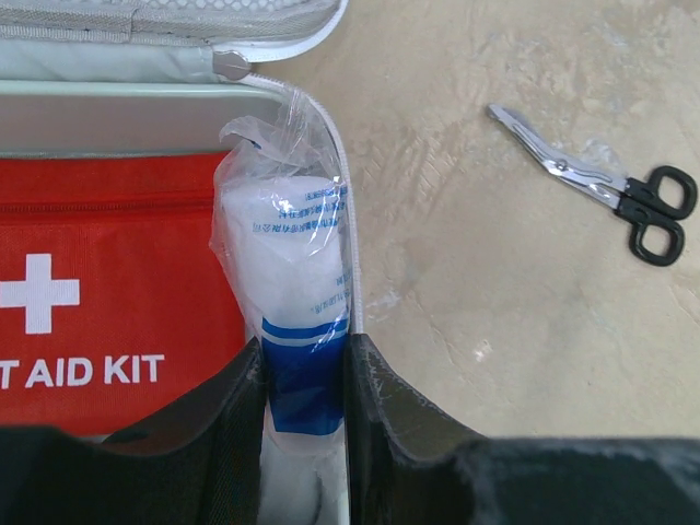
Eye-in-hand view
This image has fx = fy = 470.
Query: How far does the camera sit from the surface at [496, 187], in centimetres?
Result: 27.8 cm
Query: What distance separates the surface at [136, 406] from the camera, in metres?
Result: 0.211 m
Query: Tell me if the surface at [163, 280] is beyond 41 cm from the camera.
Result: nope
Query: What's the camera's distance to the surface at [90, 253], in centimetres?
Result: 21.4 cm
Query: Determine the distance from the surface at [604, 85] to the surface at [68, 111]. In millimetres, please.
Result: 297 mm
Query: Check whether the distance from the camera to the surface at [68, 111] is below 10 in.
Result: yep
